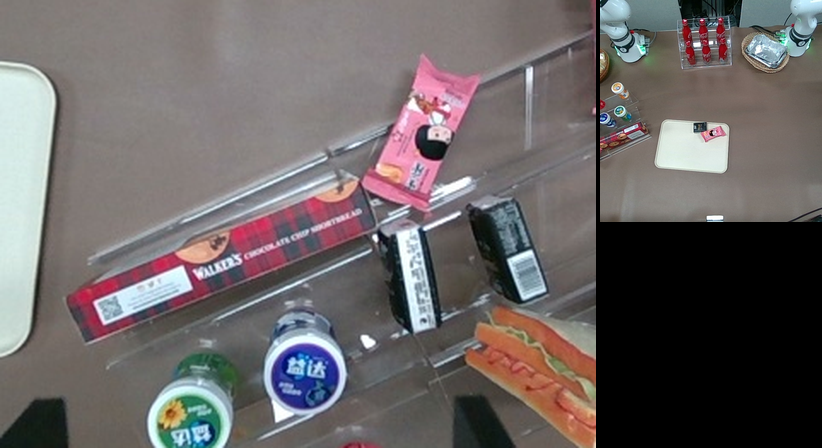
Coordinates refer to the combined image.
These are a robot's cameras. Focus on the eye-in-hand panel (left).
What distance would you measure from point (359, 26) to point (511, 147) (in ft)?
0.586

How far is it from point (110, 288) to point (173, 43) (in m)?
0.233

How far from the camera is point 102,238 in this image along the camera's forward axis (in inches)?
23.86

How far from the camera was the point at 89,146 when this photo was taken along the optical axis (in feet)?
1.962

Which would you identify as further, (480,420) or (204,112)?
(204,112)

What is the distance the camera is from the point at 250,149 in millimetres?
599

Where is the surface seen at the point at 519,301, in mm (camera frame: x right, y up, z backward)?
(158, -55, -469)

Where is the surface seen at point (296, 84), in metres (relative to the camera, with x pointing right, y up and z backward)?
(-0.002, 0.127, -0.594)

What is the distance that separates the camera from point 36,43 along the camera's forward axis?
589 millimetres

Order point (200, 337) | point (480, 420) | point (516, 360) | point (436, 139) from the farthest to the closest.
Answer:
point (200, 337) → point (436, 139) → point (516, 360) → point (480, 420)

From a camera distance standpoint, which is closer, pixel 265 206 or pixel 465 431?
pixel 465 431

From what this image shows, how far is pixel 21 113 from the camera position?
0.593 meters

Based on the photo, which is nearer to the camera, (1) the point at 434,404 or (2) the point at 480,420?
(2) the point at 480,420

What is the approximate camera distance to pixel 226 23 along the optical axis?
589mm

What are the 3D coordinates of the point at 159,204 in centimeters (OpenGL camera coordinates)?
(-12.6, 1.9, -60.3)

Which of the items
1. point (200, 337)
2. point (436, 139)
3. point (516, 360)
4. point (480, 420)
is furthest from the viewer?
point (200, 337)

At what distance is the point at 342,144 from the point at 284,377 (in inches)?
9.37

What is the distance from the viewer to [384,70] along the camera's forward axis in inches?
23.34

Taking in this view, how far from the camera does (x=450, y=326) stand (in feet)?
1.805

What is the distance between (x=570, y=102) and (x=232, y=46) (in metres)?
0.315

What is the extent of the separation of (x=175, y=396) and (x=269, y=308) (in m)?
0.150

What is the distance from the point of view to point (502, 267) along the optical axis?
470 mm

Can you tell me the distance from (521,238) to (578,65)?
225 millimetres
